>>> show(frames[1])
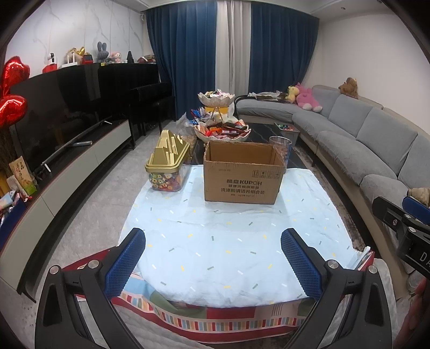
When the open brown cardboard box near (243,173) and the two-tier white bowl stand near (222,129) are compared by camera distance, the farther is the two-tier white bowl stand.
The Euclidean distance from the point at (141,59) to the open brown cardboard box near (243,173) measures 2737 mm.
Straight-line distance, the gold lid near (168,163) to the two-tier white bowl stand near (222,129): 350 mm.
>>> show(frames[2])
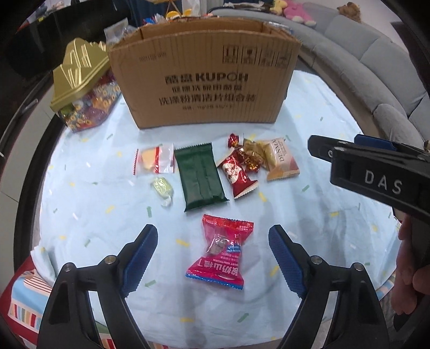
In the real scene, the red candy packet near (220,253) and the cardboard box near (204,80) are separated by 198 mm, point to point.
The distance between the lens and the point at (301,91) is 303 mm.
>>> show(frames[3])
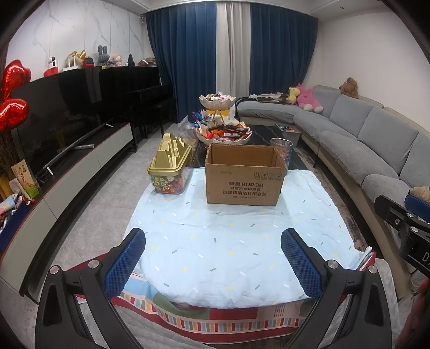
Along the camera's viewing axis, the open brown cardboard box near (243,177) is 462 mm out.
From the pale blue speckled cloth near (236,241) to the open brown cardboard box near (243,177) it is 179 mm.
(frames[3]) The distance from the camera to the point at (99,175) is 1220 mm.
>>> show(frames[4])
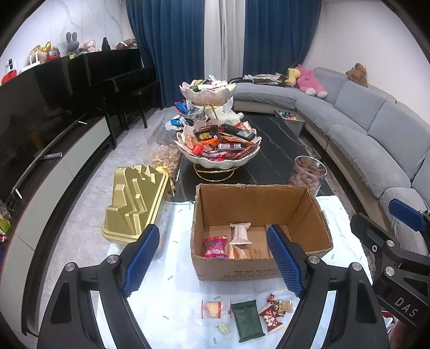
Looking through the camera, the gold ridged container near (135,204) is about 297 mm away.
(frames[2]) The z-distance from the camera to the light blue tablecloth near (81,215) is 189 mm.
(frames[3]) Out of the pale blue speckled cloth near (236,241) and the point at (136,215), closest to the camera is the pale blue speckled cloth near (236,241).
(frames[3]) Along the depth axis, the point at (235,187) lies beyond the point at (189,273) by 142 mm.
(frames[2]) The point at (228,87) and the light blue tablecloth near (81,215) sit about 280 mm from each other.
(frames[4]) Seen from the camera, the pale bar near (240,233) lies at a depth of 363 mm.
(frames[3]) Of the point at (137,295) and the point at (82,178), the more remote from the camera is the point at (82,178).
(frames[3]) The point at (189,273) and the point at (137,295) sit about 134 mm from each other.
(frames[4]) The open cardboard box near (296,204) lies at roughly 339 mm from the camera.
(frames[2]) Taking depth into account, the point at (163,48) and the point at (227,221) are 204 mm apart.
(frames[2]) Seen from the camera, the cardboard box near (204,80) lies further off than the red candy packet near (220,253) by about 29 mm.
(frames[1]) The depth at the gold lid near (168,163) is 521 mm.
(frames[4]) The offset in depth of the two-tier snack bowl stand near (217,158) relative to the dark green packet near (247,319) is 250 mm.
